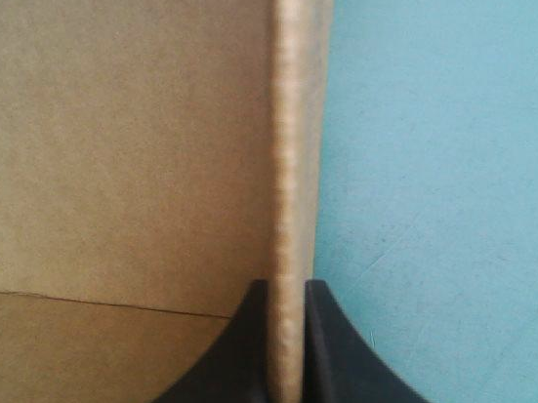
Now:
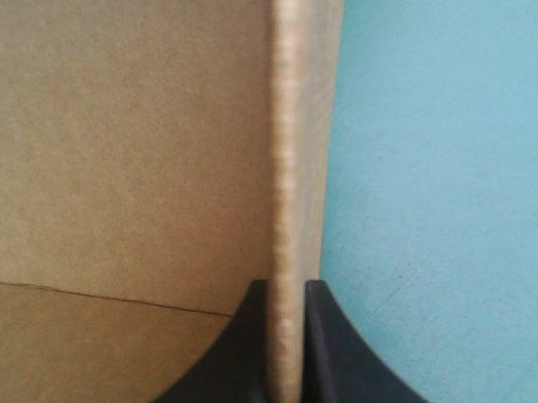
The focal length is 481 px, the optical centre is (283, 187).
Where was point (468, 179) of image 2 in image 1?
[456, 133]
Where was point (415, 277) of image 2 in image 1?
[399, 241]
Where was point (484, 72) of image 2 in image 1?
[476, 14]
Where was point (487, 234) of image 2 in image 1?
[477, 193]
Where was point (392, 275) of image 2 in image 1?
[374, 239]
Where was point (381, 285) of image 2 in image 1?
[363, 250]
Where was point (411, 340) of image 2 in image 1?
[395, 307]
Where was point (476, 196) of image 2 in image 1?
[466, 152]
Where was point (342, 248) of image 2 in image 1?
[321, 211]
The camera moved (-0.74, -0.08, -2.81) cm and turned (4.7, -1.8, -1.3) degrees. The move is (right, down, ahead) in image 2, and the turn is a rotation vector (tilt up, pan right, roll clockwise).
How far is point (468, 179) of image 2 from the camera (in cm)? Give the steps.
In image 1: (456, 133)
Lens distortion: small
With the camera's turn undone = (456, 133) rotated by (-4.7, 1.8, 1.3) degrees = (473, 176)
Shift in x = 473 - 468 = 5 px, too small to triangulate
Estimated depth: about 31.8 cm
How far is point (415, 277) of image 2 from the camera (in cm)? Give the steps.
In image 1: (399, 241)
Lens distortion: small
With the camera's turn undone = (399, 241) rotated by (-4.7, 1.8, 1.3) degrees = (415, 285)
Shift in y = 285 - 277 = 8 px, too small to triangulate
Estimated depth: about 30.4 cm
